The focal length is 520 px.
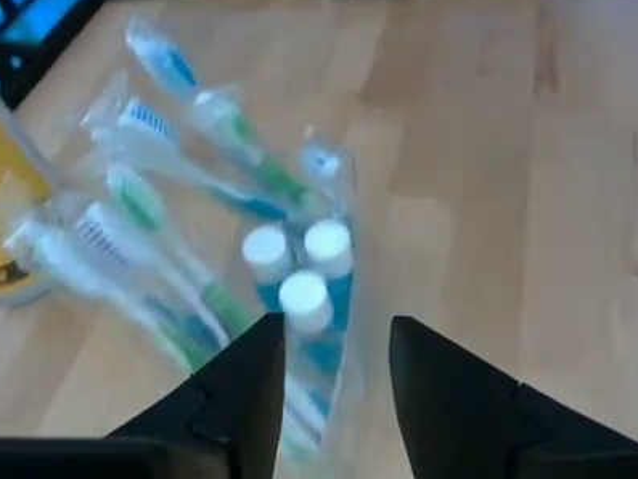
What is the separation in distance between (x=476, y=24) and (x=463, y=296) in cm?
29.8

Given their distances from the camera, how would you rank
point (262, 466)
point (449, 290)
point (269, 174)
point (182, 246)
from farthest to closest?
point (449, 290) → point (269, 174) → point (182, 246) → point (262, 466)

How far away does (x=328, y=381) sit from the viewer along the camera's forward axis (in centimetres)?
26.4

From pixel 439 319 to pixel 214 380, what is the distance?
270mm

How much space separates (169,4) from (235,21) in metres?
0.12

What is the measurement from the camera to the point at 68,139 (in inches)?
19.92

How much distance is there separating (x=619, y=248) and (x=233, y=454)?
34.2cm

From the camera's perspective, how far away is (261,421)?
0.07 m

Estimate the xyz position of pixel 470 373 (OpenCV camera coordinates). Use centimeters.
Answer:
(2.3, 2.0, 7.9)

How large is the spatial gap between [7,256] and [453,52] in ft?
1.34

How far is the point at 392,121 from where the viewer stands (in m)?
0.44

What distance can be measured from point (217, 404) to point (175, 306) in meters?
0.16

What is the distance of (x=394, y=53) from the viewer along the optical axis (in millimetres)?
496

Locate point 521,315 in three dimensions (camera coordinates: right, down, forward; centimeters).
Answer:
(12.1, 4.6, 32.0)

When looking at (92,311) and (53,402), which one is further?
(92,311)

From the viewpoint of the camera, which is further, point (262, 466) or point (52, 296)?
point (52, 296)

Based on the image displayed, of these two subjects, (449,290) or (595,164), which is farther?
(595,164)

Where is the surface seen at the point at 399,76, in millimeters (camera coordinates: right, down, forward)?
(72, -147, 475)

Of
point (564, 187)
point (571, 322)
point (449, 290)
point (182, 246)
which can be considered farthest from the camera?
point (564, 187)

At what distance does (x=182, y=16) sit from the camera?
2.011 feet

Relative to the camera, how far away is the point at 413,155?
16.26 inches

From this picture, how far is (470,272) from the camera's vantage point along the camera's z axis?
1.124ft

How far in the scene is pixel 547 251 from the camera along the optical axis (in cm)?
34.3
